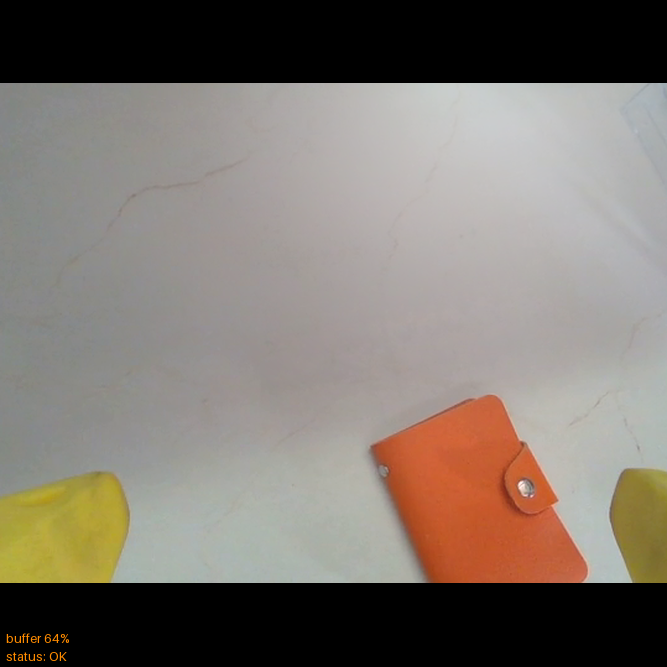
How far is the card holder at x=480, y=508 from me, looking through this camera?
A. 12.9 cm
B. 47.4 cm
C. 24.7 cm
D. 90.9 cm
C.

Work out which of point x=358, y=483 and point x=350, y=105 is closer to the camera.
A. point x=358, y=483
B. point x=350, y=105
A.

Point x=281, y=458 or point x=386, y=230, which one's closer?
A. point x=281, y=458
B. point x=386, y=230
A.

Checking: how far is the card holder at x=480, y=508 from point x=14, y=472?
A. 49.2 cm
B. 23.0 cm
B.

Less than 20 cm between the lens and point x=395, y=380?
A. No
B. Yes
A.

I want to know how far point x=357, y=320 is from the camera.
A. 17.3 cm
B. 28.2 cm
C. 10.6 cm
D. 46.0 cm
B.

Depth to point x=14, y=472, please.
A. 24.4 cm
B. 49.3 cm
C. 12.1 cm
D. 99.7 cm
A.

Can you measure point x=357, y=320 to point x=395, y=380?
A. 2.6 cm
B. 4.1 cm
B.

